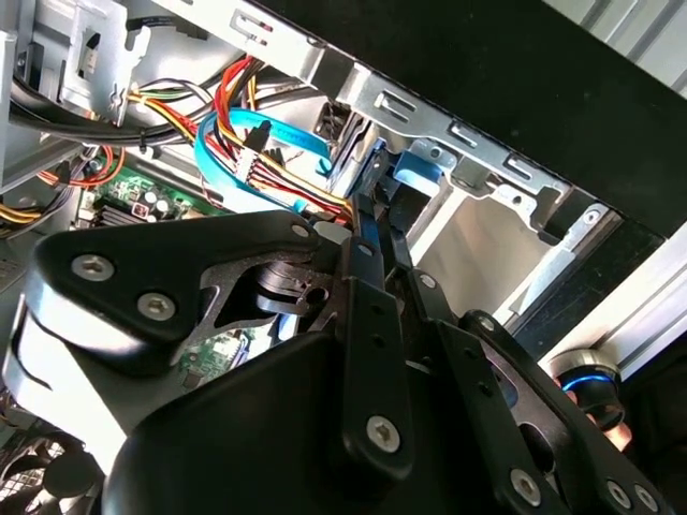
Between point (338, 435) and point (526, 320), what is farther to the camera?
point (526, 320)

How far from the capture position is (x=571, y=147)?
127 millimetres

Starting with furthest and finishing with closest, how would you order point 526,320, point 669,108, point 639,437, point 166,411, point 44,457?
point 639,437, point 44,457, point 526,320, point 669,108, point 166,411

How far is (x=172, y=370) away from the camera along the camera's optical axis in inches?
2.91

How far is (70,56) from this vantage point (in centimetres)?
22.2

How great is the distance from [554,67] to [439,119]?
0.033m

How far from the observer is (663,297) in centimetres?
36.7

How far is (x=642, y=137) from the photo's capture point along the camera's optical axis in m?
0.125

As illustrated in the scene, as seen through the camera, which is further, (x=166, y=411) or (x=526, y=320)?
(x=526, y=320)

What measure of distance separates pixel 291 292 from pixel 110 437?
0.180 feet

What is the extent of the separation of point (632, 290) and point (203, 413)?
40.7 centimetres

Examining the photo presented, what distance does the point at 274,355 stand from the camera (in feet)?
0.259

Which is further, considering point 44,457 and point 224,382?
point 44,457

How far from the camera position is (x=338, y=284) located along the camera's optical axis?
4.14 inches

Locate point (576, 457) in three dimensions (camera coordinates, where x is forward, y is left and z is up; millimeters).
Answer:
(87, -49, -42)

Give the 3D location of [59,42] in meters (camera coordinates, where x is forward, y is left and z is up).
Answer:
(0.263, 0.177, 0.133)

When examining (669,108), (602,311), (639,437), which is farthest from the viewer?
(639,437)

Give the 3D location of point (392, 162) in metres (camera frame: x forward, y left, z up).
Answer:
(0.154, -0.018, 0.034)

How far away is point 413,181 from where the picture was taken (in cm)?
14.7

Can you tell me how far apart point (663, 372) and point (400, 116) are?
0.721 meters

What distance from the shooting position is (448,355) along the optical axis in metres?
0.091

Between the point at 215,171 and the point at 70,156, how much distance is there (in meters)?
0.187

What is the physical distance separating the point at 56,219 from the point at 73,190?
4.6 centimetres
